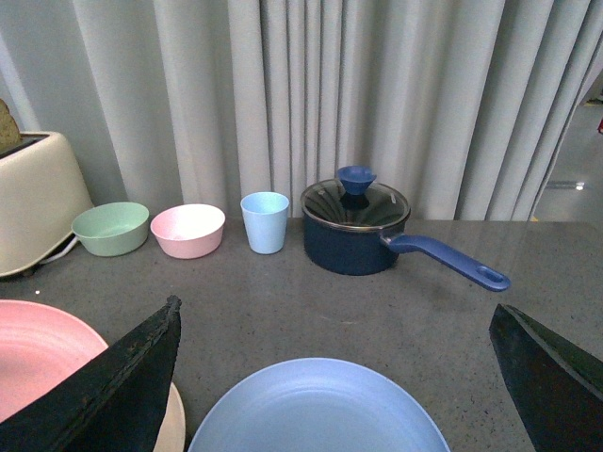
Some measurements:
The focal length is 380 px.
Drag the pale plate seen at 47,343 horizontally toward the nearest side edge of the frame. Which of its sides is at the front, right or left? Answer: Left.
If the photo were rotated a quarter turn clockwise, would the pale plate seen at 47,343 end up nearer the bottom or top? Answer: Top.
